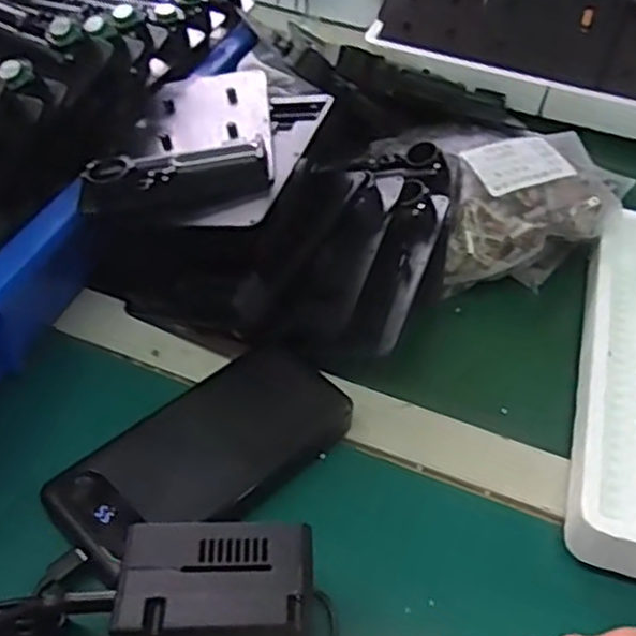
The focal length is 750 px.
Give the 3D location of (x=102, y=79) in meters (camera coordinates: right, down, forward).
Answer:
(-0.129, -0.144, 0.472)

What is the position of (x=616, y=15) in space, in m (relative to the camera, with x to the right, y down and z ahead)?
(0.281, -0.284, 0.696)

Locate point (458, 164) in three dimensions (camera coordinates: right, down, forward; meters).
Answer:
(0.101, -0.109, 0.530)

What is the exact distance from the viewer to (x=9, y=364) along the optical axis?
16.89 inches

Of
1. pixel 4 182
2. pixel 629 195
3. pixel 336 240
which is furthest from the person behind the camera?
pixel 629 195

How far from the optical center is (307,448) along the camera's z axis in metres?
0.407

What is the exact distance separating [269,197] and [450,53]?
36.7 cm

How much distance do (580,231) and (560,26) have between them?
273 mm

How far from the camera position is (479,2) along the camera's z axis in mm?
726

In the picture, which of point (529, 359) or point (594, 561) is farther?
point (529, 359)

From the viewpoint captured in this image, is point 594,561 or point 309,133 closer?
point 594,561

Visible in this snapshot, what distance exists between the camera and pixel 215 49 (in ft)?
1.954

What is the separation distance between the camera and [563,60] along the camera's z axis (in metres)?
0.679

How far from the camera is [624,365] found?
17.84 inches

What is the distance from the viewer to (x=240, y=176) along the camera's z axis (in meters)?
0.428

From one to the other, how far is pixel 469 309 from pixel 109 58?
0.279 meters

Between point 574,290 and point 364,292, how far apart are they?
0.171 meters

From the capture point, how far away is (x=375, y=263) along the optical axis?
17.88 inches

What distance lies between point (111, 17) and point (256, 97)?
107mm

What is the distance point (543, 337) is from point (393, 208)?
13.4 centimetres

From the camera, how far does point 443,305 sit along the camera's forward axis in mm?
511

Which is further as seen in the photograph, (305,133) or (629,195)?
(629,195)

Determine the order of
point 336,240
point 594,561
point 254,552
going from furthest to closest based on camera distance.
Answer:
1. point 336,240
2. point 594,561
3. point 254,552
